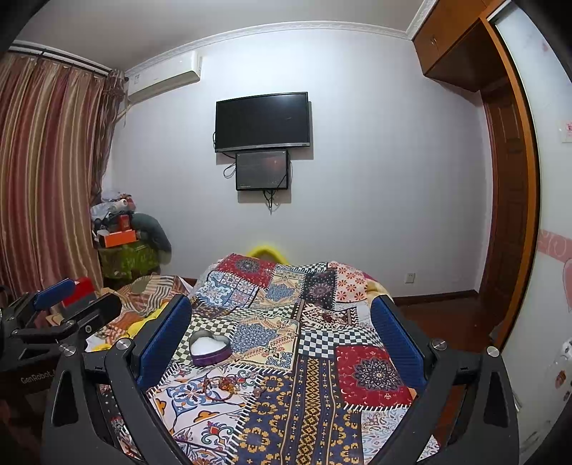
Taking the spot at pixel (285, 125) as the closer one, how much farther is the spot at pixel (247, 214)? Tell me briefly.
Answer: The spot at pixel (247, 214) is 0.25 metres farther back.
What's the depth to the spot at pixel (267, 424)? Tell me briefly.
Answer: 0.23 metres or so.
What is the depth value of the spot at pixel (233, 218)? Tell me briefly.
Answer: Approximately 1.73 metres.
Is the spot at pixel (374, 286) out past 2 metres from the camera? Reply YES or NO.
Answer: NO.
